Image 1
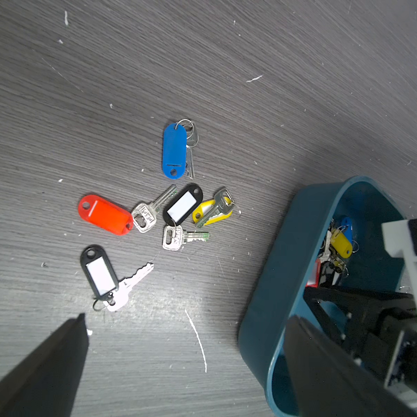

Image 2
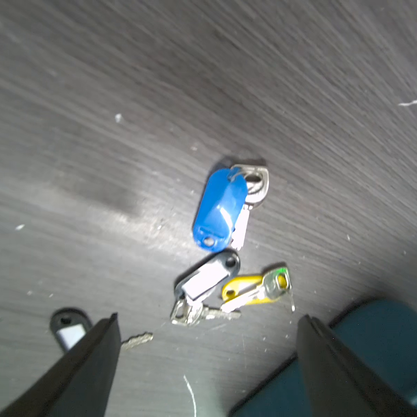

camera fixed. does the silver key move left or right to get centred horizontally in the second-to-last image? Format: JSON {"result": "right"}
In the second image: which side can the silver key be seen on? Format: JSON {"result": "right"}
